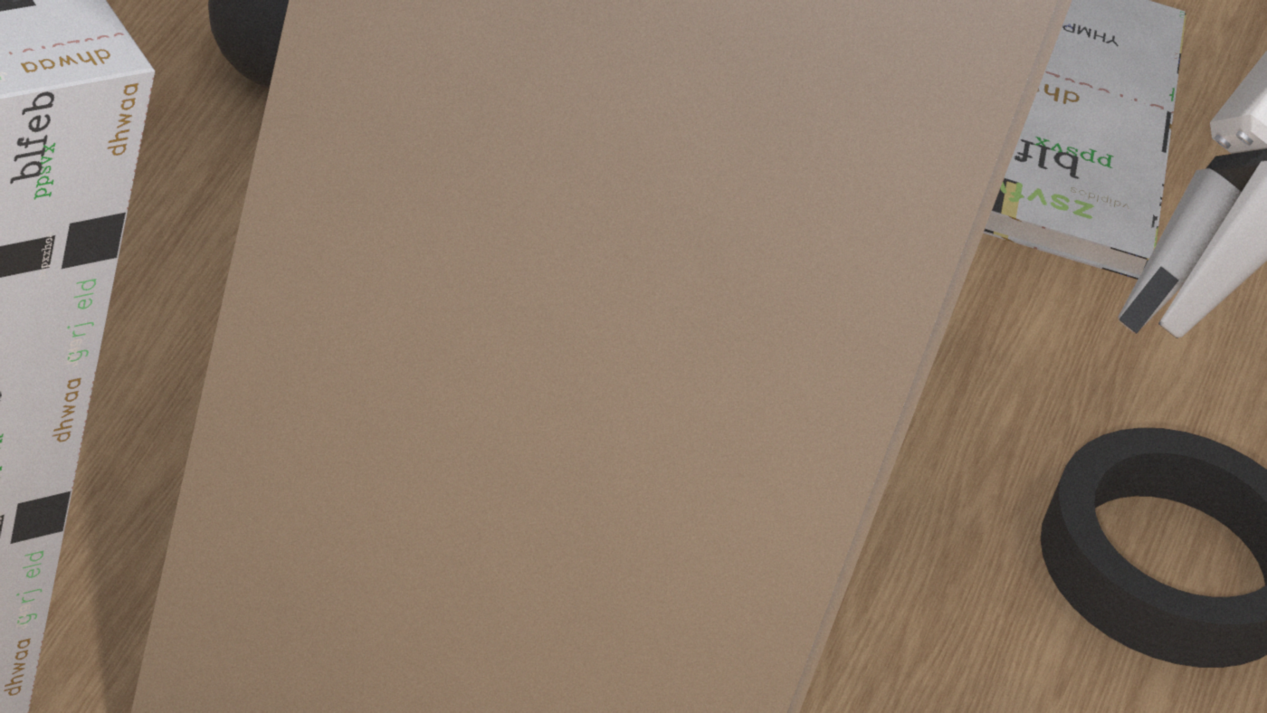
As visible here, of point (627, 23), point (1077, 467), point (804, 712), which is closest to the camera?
point (627, 23)

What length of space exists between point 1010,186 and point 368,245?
1.844ft

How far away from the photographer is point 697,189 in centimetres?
113.6

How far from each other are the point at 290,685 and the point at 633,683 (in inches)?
4.64

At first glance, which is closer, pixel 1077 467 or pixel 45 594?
pixel 45 594

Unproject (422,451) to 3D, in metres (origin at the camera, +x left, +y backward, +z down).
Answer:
(0.064, -1.225, 0.028)

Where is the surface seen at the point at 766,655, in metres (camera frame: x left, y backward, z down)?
(-0.040, -1.235, 0.091)

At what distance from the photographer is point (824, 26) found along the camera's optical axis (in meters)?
1.090

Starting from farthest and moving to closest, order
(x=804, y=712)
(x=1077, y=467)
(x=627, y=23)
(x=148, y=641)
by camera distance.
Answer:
(x=1077, y=467) > (x=804, y=712) > (x=148, y=641) > (x=627, y=23)

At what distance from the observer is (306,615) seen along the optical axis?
128.1cm

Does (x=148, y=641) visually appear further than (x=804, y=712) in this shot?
No

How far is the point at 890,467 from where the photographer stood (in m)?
1.180

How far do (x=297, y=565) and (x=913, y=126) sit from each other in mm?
277

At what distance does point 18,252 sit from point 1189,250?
34.3cm

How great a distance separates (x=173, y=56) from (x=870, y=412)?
1.842ft

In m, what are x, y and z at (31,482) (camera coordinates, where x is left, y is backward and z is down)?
(0.189, -1.280, 0.040)

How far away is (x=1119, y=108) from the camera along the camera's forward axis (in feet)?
5.743

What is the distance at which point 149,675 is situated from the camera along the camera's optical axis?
131.8 cm

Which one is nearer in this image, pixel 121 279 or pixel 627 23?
pixel 627 23

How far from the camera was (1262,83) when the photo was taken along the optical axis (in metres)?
1.101

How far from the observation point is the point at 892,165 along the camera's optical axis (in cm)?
111.1

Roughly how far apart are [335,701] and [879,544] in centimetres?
30.1

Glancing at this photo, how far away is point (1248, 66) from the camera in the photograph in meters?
1.818
